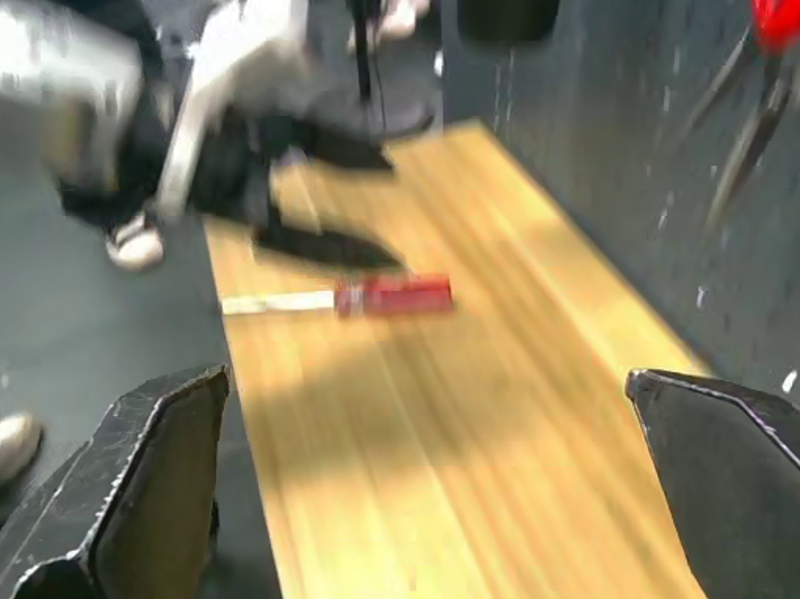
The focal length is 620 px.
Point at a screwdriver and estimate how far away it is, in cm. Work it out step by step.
Location: (379, 296)
Edges: (221, 301), (451, 293)
Apparent span = sqrt((451 - 221)^2 + (301 - 293)^2) = 230 px
Actual span ≈ 16.9 cm
Distance from the camera = focal length * actual span / apparent span = 620 * 16.9 / 230 = 45.6 cm
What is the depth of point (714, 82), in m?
0.313
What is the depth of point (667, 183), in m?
0.372
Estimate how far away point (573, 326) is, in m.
0.417
